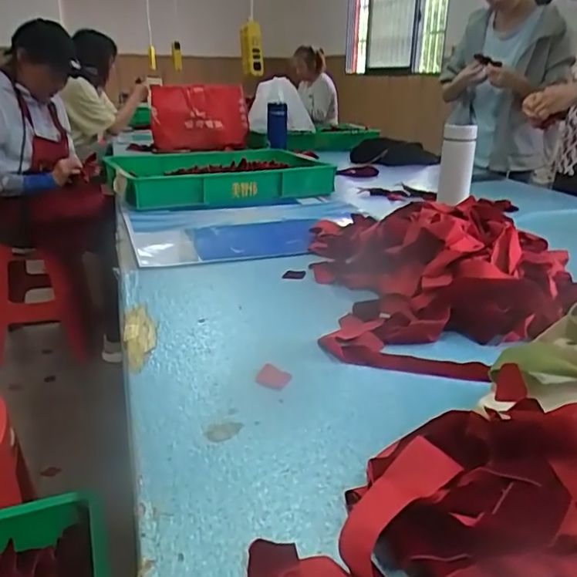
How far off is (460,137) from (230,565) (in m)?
0.91

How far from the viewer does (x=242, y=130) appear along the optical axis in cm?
235.8

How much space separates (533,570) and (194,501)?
23.5cm

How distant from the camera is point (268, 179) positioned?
4.439 ft

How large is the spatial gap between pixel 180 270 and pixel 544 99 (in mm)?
1107

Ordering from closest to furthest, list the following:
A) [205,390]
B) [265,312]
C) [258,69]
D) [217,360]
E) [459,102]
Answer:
1. [205,390]
2. [217,360]
3. [265,312]
4. [459,102]
5. [258,69]

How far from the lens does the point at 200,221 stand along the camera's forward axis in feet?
3.87

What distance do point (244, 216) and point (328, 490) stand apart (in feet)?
2.94

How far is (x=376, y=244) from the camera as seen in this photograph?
951mm

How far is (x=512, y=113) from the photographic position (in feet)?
5.83

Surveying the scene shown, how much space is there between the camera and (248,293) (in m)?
0.81

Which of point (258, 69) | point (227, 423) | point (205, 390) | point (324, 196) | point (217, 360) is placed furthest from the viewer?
point (258, 69)

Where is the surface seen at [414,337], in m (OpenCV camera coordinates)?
(0.155, 0.060, 0.682)

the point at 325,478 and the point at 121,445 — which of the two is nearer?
the point at 325,478

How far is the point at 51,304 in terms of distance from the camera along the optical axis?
2233mm

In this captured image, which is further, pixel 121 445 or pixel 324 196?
pixel 121 445

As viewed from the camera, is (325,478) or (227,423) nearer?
(325,478)

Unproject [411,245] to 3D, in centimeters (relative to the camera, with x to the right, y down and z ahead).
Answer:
(18.6, -6.5, 84.0)

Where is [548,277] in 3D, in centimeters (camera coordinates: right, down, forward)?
(34.4, -1.5, 73.3)

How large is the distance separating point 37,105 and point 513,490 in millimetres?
1852

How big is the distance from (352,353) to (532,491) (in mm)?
293

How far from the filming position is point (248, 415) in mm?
527

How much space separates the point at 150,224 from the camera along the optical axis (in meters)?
1.23
